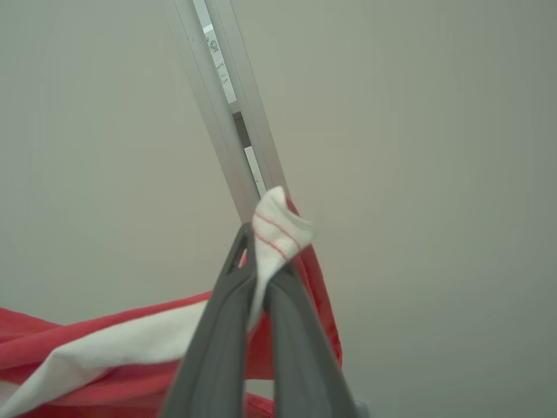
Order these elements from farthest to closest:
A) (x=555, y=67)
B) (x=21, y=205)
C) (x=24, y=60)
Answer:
(x=21, y=205) > (x=24, y=60) > (x=555, y=67)

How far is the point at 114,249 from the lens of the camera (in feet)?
1.595

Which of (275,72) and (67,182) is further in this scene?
(67,182)

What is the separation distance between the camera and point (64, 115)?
0.421 m

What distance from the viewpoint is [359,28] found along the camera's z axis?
0.335 m

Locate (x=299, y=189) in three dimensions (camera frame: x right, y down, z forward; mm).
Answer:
(28, -27, 401)

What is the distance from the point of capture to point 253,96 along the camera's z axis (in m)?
0.375

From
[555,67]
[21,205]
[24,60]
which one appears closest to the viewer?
[555,67]

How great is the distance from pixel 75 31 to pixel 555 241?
693mm

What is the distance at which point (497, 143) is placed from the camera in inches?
13.74

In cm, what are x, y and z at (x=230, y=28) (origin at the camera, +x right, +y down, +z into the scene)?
(-6.1, -22.7, 35.2)

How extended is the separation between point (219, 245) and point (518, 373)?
1.554 feet

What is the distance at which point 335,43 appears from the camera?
13.48 inches

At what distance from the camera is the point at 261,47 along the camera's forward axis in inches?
13.94

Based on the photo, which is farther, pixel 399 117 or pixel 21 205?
pixel 21 205

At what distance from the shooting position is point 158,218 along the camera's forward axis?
1.485ft

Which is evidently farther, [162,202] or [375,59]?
[162,202]

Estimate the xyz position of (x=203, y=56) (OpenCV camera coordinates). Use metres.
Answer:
(-0.099, -0.202, 0.368)

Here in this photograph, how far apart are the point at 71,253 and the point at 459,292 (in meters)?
0.646

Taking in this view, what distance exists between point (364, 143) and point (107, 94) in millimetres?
373

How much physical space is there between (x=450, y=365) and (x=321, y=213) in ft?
0.990

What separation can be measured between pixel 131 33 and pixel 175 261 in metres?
0.347

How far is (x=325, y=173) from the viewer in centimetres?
38.9
